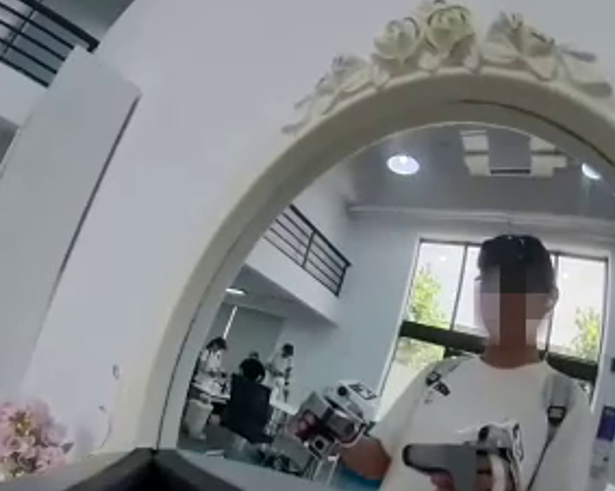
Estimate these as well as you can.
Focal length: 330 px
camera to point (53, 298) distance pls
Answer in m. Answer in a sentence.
Along the camera's viewing axis, point (53, 298) is 0.681 m out.
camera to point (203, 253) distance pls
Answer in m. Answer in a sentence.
Along the camera's viewing axis, point (203, 253) is 0.361 m out.
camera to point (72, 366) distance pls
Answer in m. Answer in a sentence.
Along the camera's viewing axis, point (72, 366) is 0.444 m out.
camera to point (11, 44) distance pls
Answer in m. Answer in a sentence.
Along the camera's viewing axis, point (11, 44) is 2.083 m out.
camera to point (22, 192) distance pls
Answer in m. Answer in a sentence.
Along the camera's viewing axis, point (22, 192) is 0.621 m out.
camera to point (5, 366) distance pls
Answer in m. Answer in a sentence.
Along the camera's viewing axis, point (5, 366) is 0.565 m out.
